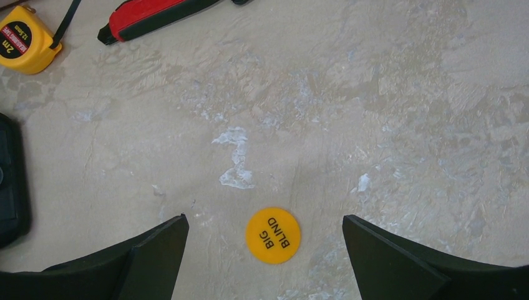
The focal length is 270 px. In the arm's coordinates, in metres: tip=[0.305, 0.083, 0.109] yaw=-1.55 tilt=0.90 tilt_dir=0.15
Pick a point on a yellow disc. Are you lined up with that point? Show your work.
Yellow disc: at (272, 228)
Where the gripper would land if lowered straight down: (282, 210)
Gap right in the picture ≈ -0.008 m
Gap up in the picture ≈ -0.016 m
Picture right, in the arm's axes = (cos(yaw), sin(yaw)) = (cos(-1.55), sin(-1.55)) = (0.021, -1.000)
Picture up, in the arm's axes = (-sin(yaw), cos(yaw)) = (1.000, 0.021)
Move = gap right × picture right + gap up × picture up = -0.008 × (0.021, -1.000) + (-0.016) × (1.000, 0.021) = (-0.016, 0.008) m
Goal = tip + move = (0.305, 0.083) + (-0.016, 0.008) = (0.289, 0.091) m
Distance to move = √((-0.016)² + 0.008²) = 0.018 m
Lined up (within 0.02 m)? 0.018 < 0.02, so yes
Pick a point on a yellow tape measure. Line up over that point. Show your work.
Yellow tape measure: at (30, 48)
Where the gripper would land if lowered straight down: (282, 210)
Gap right in the picture ≈ -0.246 m
Gap up in the picture ≈ 0.157 m
Picture right, in the arm's axes = (cos(yaw), sin(yaw)) = (cos(-1.55), sin(-1.55)) = (0.021, -1.000)
Picture up, in the arm's axes = (-sin(yaw), cos(yaw)) = (1.000, 0.021)
Move = gap right × picture right + gap up × picture up = -0.246 × (0.021, -1.000) + 0.157 × (1.000, 0.021) = (0.152, 0.249) m
Goal = tip + move = (0.305, 0.083) + (0.152, 0.249) = (0.457, 0.332) m
Distance to move = √(0.152² + 0.249²) = 0.292 m
Lined up before the move (within 0.02 m)? 0.292 ≥ 0.02, so no
